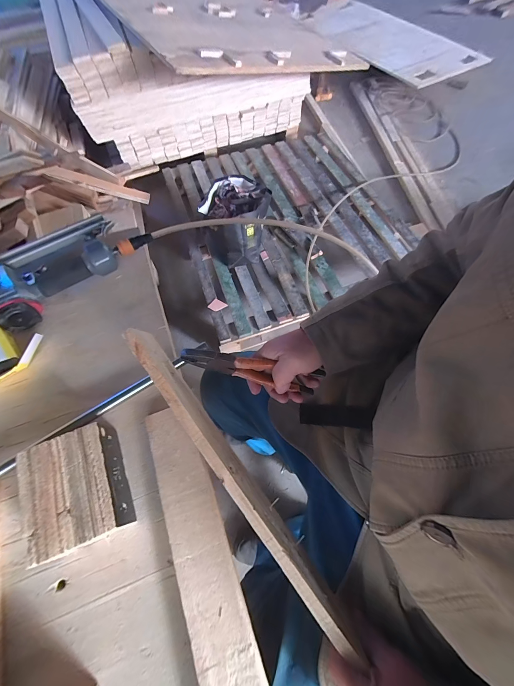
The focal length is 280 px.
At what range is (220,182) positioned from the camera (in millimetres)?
1125

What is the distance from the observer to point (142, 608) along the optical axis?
310mm

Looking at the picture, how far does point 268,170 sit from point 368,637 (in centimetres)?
167.4

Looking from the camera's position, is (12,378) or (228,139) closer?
(12,378)

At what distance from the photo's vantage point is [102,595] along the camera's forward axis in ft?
1.03

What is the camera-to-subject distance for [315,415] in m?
0.43

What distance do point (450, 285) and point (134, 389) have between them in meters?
0.43

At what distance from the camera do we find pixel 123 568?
1.065ft

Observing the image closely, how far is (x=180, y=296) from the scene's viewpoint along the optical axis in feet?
4.27

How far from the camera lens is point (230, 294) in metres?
1.12

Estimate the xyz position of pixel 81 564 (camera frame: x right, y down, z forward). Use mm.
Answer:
(-204, 257, 327)

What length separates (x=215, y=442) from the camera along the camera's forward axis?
0.35 m

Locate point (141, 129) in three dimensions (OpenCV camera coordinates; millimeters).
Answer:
(-547, -1009, 1336)

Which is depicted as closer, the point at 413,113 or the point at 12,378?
the point at 12,378

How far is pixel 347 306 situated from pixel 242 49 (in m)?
1.50

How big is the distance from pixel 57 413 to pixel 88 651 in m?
0.27

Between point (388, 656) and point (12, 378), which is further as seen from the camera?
point (12, 378)

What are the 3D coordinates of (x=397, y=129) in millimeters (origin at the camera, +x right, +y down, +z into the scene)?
(844, -1279, 1692)

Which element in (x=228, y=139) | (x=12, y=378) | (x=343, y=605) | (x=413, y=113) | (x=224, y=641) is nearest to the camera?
(x=224, y=641)

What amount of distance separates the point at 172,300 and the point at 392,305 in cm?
111.2

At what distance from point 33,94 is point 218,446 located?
210.8cm

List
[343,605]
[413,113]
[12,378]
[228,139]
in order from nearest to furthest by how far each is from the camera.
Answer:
[343,605]
[12,378]
[228,139]
[413,113]

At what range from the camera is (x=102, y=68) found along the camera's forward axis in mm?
1097
